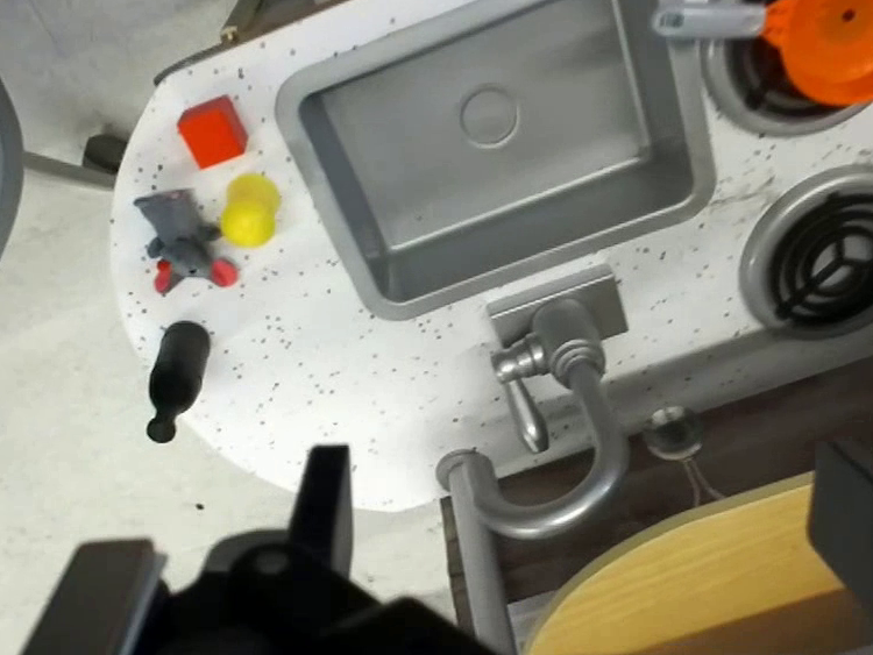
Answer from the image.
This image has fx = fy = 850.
A grasp on the red block requires a jaw opening of about thirty-five millimetres.
The black bottle sits five hundred forty millimetres from the camera.
Of the sink and the red block, the camera is farther from the sink.
The range from the camera to the orange pan is four hundred eighty-three millimetres.
